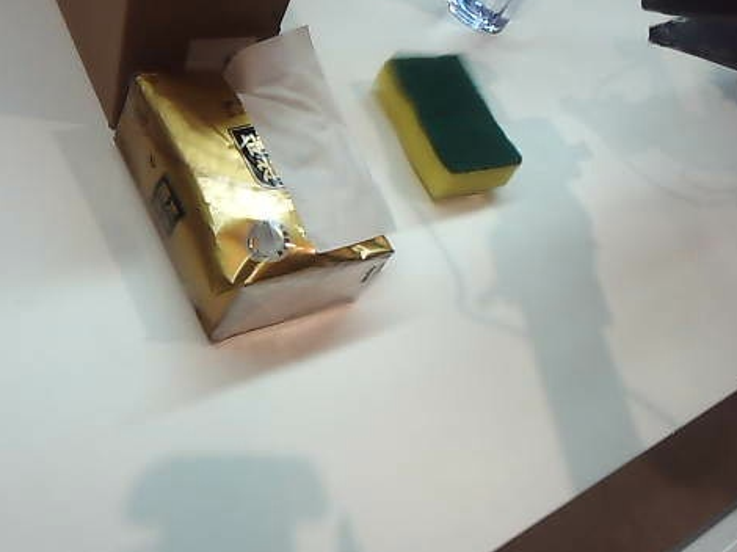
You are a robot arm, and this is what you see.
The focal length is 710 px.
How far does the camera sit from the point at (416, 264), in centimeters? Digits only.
47
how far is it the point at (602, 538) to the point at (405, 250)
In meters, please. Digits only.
0.22
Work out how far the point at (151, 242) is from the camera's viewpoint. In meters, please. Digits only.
0.39
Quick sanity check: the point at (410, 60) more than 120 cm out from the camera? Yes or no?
No
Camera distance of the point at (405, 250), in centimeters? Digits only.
47
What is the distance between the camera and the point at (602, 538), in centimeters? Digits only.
44
